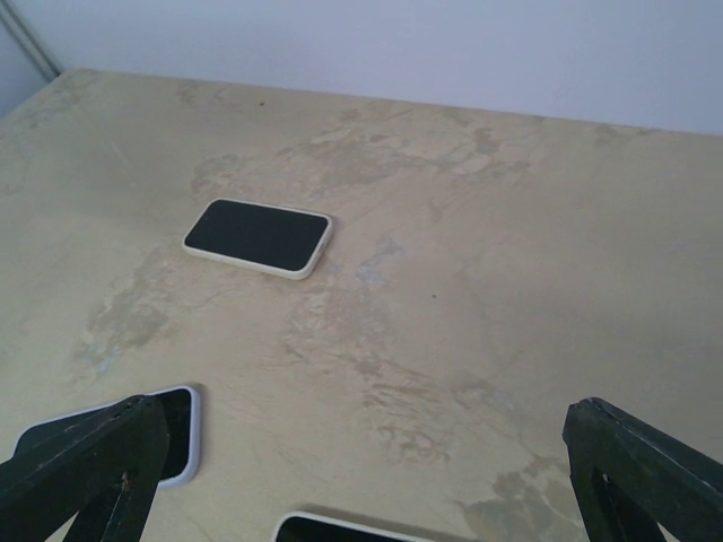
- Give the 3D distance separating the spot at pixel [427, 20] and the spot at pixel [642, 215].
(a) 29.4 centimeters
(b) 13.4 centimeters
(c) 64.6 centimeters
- (a) 29.4 centimeters
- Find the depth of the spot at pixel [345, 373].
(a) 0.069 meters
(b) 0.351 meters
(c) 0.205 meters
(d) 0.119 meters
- (b) 0.351 meters
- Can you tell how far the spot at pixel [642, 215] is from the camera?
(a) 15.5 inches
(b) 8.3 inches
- (a) 15.5 inches
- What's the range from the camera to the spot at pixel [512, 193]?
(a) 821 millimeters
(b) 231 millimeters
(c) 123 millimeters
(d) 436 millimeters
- (d) 436 millimeters
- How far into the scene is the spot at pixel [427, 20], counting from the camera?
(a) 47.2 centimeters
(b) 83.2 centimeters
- (a) 47.2 centimeters
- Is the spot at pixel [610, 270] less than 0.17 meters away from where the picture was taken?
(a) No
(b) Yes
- (a) No
